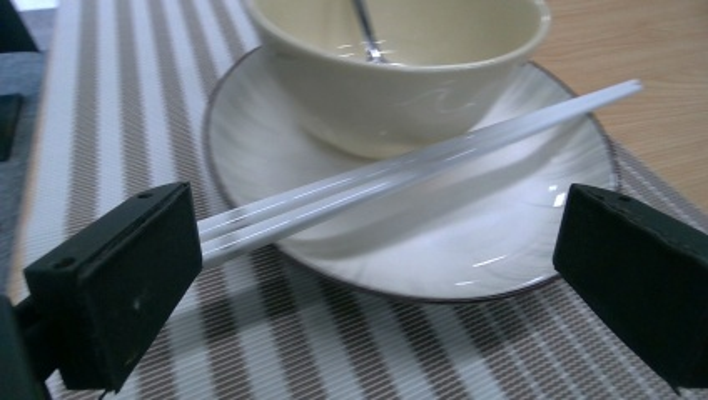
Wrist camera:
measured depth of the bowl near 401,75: 11 centimeters
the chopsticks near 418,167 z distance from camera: 14 centimeters
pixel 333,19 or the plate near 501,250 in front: The plate near 501,250
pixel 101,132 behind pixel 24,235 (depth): 4 centimeters
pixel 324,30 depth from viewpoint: 20 centimeters
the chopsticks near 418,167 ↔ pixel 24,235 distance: 16 centimeters
